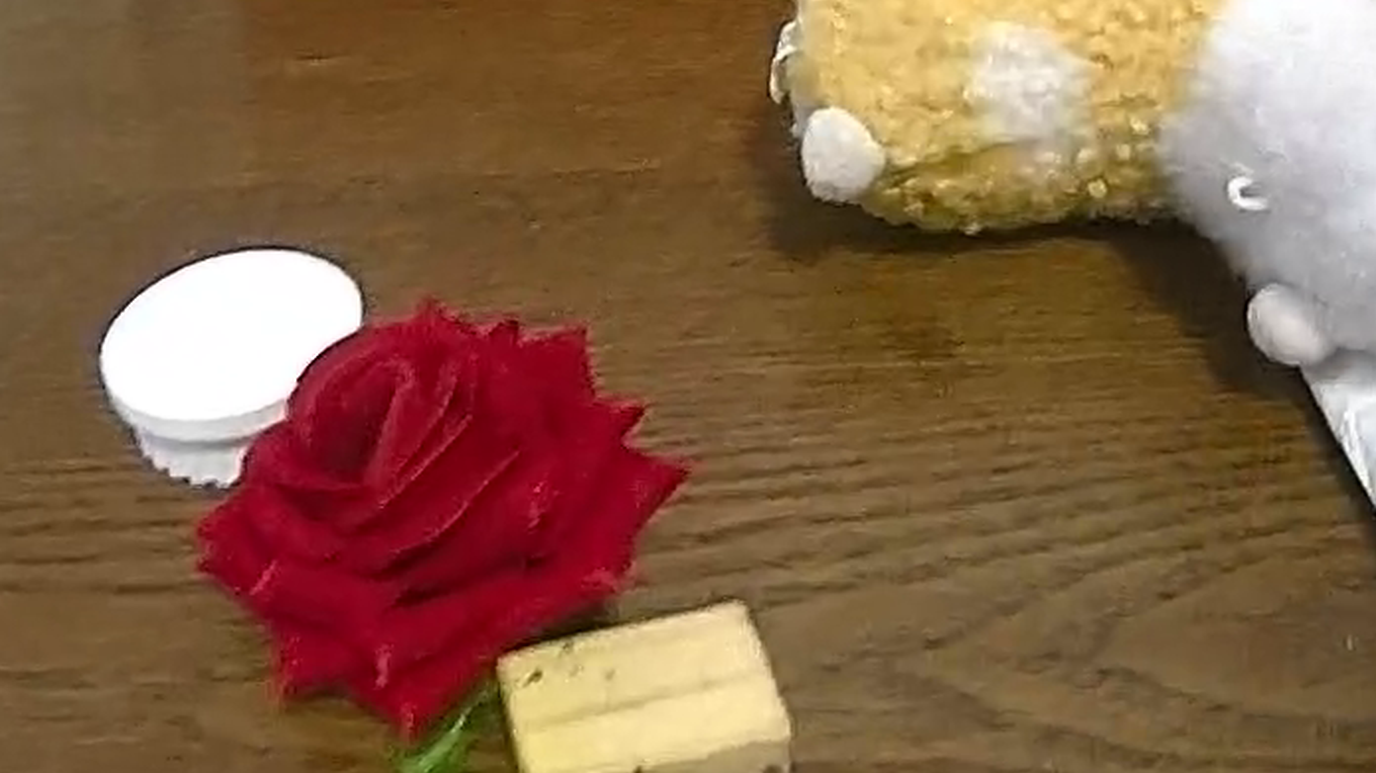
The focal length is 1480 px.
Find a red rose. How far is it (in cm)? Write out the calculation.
Location: (447, 491)
Opposite edges: (263, 620), (594, 383)
Span in the image = √((594 - 263)² + (620 - 383)²) = 407 px
Actual span ≈ 5.0 cm
Distance = focal length × actual span / span in the image = 1480 × 5.0 / 407 = 18.2 cm
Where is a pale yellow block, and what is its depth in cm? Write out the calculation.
Location: (645, 714)
Opposite edges: (515, 749), (776, 686)
Span in the image = √((776 - 515)² + (749 - 686)²) = 268 px
Actual span ≈ 3.1 cm
Distance = focal length × actual span / span in the image = 1480 × 3.1 / 268 = 17.1 cm
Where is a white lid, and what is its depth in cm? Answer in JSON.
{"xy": [206, 356], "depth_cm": 20.7}
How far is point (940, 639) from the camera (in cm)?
18.9
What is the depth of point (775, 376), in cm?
22.8
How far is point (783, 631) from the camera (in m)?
0.190
